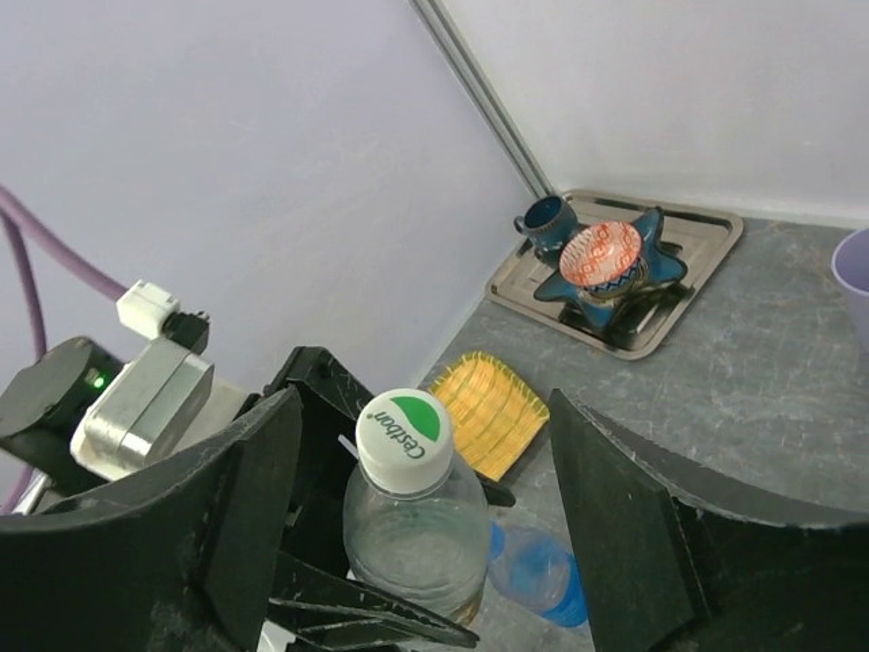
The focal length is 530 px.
Edge to edge, the patterned bowl spans 12 cm.
Comparing the metal tray and the blue cup, the more distant object is the blue cup.
